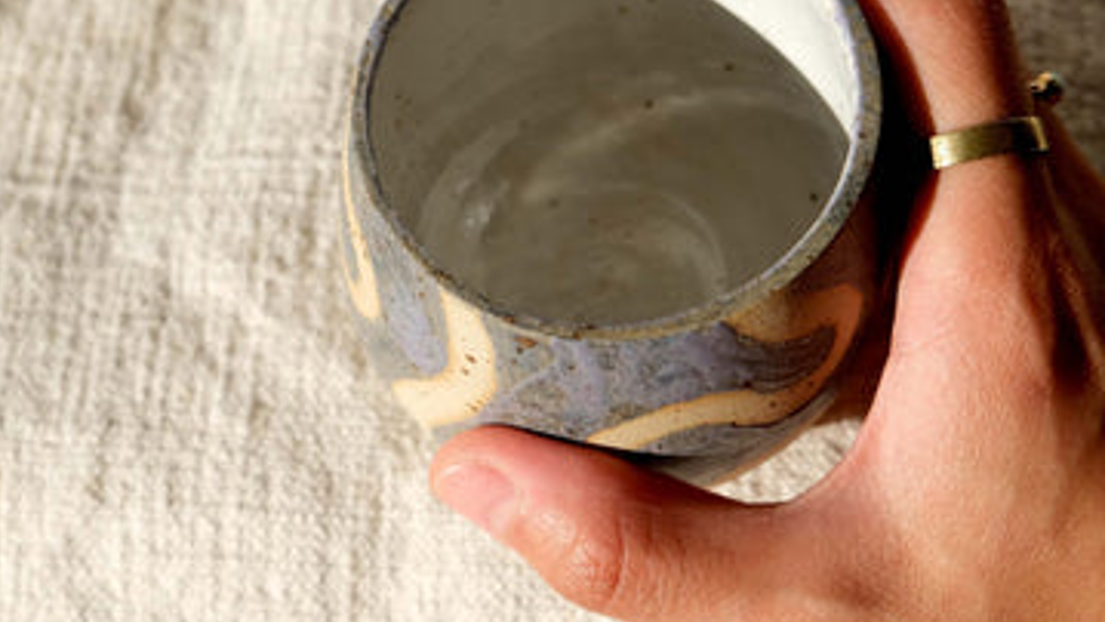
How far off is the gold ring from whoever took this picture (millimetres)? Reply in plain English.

Maybe 404 millimeters.

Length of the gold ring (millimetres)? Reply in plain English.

around 22 millimeters

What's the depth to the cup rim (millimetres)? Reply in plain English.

Maybe 364 millimeters.

